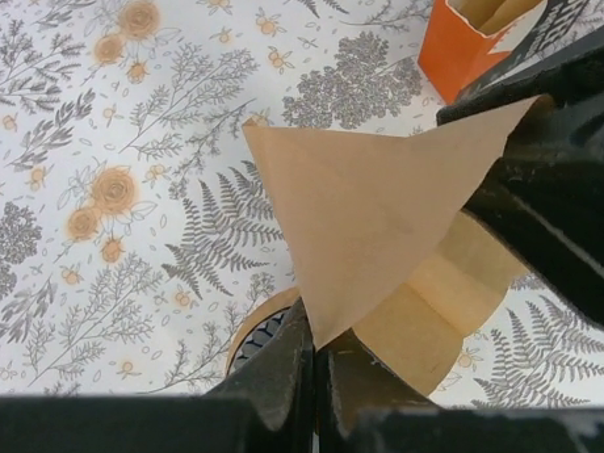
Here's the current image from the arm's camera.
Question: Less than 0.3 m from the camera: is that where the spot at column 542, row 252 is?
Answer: yes

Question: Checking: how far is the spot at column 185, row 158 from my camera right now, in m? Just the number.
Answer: 0.489

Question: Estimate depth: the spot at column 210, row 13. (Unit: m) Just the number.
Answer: 0.508

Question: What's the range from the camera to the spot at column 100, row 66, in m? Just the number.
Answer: 0.511

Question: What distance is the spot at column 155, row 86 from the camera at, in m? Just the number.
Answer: 0.503

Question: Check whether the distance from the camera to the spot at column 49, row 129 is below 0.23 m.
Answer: no

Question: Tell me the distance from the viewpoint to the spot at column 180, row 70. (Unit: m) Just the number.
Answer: 0.502

